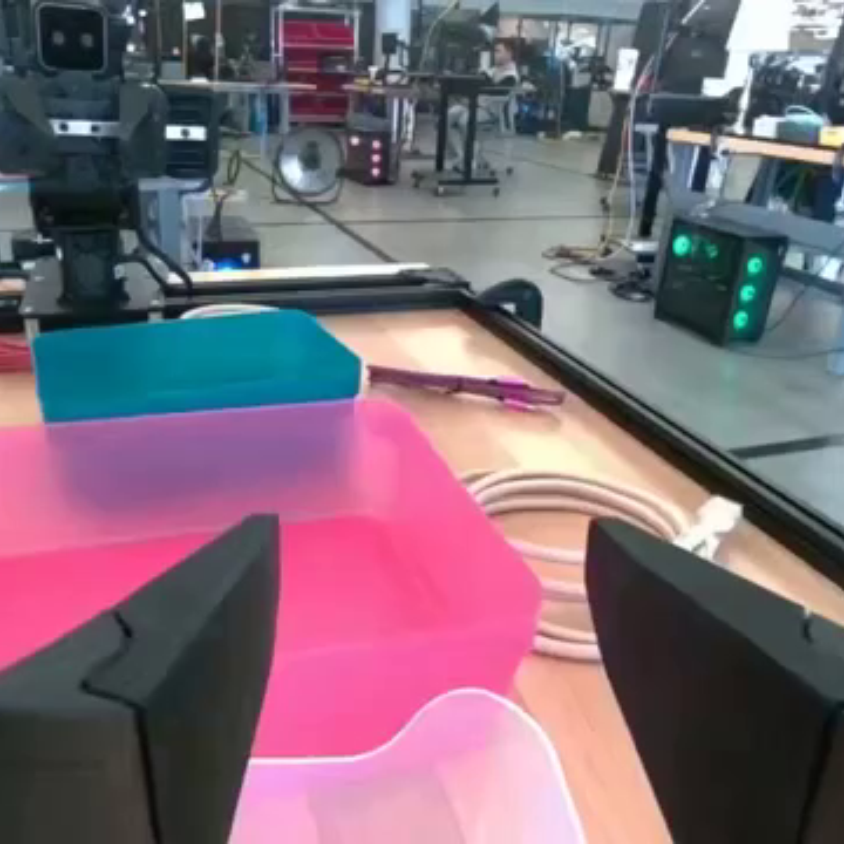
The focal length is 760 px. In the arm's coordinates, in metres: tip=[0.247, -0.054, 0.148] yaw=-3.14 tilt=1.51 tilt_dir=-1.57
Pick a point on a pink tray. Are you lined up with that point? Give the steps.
Pink tray: pixel (458, 784)
Spot straight below the gripper: below the picture
Gap right in the picture ≈ 0.024 m
Gap up in the picture ≈ 0.102 m
Picture right, in the arm's axes = (cos(yaw), sin(yaw)) = (cos(-3.14), sin(-3.14)) = (-1.000, -0.002)
Picture up, in the arm's axes = (-sin(yaw), cos(yaw)) = (0.002, -1.000)
Move = gap right · picture right + gap up · picture up = 0.024 · (-1.000, -0.002) + 0.102 · (0.002, -1.000) = (-0.024, -0.102) m
Goal = tip + move = (0.247, -0.054) + (-0.024, -0.102) = (0.223, -0.156) m
Distance to move = √((-0.024)² + (-0.102)²) = 0.105 m
Lined up (within 0.02 m)? 0.105 ≥ 0.02, so no
